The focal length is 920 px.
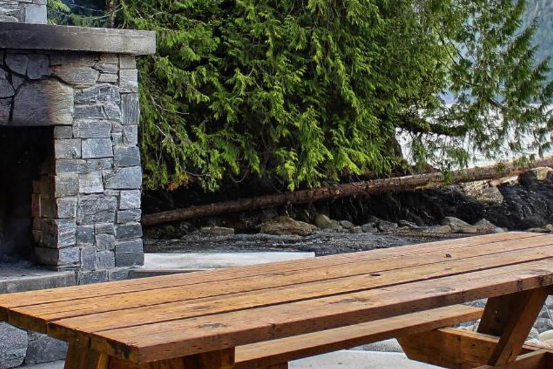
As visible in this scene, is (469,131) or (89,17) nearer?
(89,17)

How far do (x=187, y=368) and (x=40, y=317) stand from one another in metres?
0.40

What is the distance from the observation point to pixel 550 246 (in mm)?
3754

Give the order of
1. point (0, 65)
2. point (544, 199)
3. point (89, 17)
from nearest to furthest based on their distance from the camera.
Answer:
point (0, 65) < point (89, 17) < point (544, 199)

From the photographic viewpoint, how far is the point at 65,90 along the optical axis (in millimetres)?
5145

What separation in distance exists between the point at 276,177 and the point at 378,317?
930cm

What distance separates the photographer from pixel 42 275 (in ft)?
16.8

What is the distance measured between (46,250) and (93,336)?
3244 millimetres

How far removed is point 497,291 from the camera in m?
2.87

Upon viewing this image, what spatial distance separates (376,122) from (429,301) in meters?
8.03

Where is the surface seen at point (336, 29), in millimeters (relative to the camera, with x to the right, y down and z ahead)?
(685, -1756, 10311)

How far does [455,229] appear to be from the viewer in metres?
12.2

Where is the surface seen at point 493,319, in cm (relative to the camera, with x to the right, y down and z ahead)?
(88, 55, 376)

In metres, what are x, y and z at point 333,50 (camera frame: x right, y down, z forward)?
(0.63, -1.49, 10.19)

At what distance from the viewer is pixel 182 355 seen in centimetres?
216

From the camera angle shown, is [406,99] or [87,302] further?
[406,99]

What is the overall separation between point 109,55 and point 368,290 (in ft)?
9.75

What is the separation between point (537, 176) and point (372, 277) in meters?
12.6

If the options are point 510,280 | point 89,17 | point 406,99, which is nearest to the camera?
point 510,280

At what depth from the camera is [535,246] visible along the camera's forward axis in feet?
12.3

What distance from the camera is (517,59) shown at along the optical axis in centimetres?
1145

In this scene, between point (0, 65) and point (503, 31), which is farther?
point (503, 31)

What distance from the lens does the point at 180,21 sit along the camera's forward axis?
9.78 m
